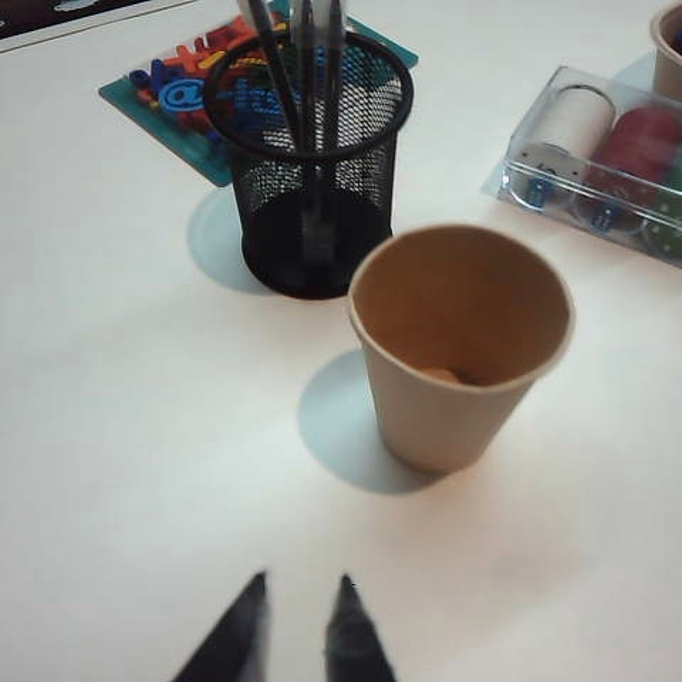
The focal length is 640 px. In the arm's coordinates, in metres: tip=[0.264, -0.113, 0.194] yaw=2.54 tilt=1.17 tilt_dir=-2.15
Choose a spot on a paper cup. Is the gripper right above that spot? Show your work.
Paper cup: pixel (459, 348)
Spot straight below the gripper: below the picture
Gap right in the picture ≈ 0.044 m
Gap up in the picture ≈ 0.150 m
Picture right, in the arm's axes = (cos(yaw), sin(yaw)) = (cos(2.54), sin(2.54)) = (-0.824, 0.566)
Picture up, in the arm's axes = (-sin(yaw), cos(yaw)) = (-0.566, -0.824)
Move = gap right · picture right + gap up · picture up = 0.044 · (-0.824, 0.566) + 0.150 · (-0.566, -0.824) = (-0.121, -0.099) m
Goal = tip + move = (0.264, -0.113) + (-0.121, -0.099) = (0.143, -0.212) m
Distance to move = √((-0.121)² + (-0.099)²) = 0.156 m
Lined up (within 0.02 m)? 0.156 ≥ 0.02, so no
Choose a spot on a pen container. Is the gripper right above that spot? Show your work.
Pen container: pixel (311, 171)
Spot straight below the gripper: below the picture
Gap right in the picture ≈ -0.019 m
Gap up in the picture ≈ 0.190 m
Picture right, in the arm's axes = (cos(yaw), sin(yaw)) = (cos(2.54), sin(2.54)) = (-0.824, 0.566)
Picture up, in the arm's axes = (-sin(yaw), cos(yaw)) = (-0.566, -0.824)
Move = gap right · picture right + gap up · picture up = -0.019 · (-0.824, 0.566) + 0.190 · (-0.566, -0.824) = (-0.092, -0.167) m
Goal = tip + move = (0.264, -0.113) + (-0.092, -0.167) = (0.172, -0.280) m
Distance to move = √((-0.092)² + (-0.167)²) = 0.191 m
Lined up (within 0.02 m)? 0.191 ≥ 0.02, so no
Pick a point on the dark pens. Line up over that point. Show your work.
Dark pens: pixel (306, 85)
Spot straight below the gripper: below the picture
Gap right in the picture ≈ -0.025 m
Gap up in the picture ≈ 0.250 m
Picture right, in the arm's axes = (cos(yaw), sin(yaw)) = (cos(2.54), sin(2.54)) = (-0.824, 0.566)
Picture up, in the arm's axes = (-sin(yaw), cos(yaw)) = (-0.566, -0.824)
Move = gap right · picture right + gap up · picture up = -0.025 · (-0.824, 0.566) + 0.250 · (-0.566, -0.824) = (-0.121, -0.220) m
Goal = tip + move = (0.264, -0.113) + (-0.121, -0.220) = (0.143, -0.333) m
Distance to move = √((-0.121)² + (-0.220)²) = 0.251 m
Lined up before moving (within 0.02 m)? 0.251 ≥ 0.02, so no
